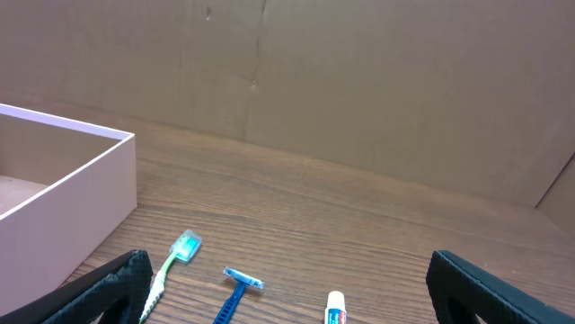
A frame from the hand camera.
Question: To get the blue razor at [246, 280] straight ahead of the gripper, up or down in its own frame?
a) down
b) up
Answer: a

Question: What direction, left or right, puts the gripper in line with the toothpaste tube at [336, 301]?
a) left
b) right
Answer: b

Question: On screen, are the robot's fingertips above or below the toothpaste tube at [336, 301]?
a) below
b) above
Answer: b

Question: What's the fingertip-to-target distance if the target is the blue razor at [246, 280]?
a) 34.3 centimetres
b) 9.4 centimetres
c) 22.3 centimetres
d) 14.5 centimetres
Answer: c

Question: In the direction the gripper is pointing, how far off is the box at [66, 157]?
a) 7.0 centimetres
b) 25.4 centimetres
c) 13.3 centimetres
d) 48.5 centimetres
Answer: b

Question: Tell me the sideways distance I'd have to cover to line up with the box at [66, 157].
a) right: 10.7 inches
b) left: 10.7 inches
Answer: b

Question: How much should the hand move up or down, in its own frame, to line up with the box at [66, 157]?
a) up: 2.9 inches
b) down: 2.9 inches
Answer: b

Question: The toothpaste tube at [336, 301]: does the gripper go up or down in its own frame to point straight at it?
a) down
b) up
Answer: a

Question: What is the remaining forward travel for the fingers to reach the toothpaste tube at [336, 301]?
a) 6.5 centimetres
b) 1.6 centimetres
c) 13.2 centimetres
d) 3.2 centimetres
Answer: c

